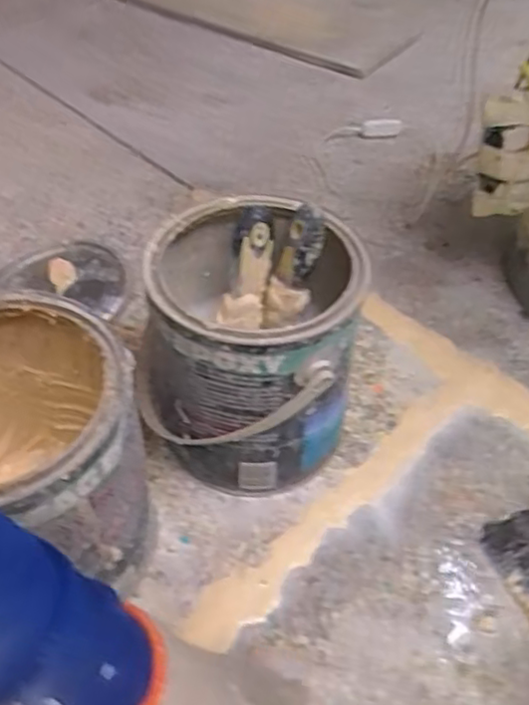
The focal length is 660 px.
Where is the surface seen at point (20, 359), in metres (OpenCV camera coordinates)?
(-0.187, 0.006, 0.503)

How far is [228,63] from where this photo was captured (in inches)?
47.62

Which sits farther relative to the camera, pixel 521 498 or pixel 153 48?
pixel 153 48

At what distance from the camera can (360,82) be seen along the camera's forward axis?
1.13m

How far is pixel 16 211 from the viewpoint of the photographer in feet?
2.76

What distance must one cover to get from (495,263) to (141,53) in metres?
0.77

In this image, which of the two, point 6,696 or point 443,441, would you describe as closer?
point 6,696

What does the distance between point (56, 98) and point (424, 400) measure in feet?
2.67

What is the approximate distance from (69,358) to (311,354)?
0.18m

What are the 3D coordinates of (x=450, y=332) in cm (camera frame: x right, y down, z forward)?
(20.2, -2.2, 72.0)

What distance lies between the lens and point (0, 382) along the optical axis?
1.661 feet

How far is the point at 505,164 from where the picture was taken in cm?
61.6

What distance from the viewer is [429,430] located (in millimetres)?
626

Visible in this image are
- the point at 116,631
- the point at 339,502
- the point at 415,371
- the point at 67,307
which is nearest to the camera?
the point at 116,631

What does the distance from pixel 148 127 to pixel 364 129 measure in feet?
1.07

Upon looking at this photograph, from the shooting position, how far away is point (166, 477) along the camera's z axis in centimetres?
57.7

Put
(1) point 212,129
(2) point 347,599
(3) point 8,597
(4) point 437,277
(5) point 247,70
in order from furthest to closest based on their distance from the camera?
(5) point 247,70 → (1) point 212,129 → (4) point 437,277 → (2) point 347,599 → (3) point 8,597

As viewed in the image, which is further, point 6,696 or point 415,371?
point 415,371

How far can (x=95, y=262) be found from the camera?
741mm

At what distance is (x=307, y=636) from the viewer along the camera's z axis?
0.49m

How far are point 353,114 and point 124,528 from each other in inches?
32.90

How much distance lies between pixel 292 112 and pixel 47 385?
2.240 feet

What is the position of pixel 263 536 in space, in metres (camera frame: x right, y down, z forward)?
(-0.001, 0.149, 0.542)
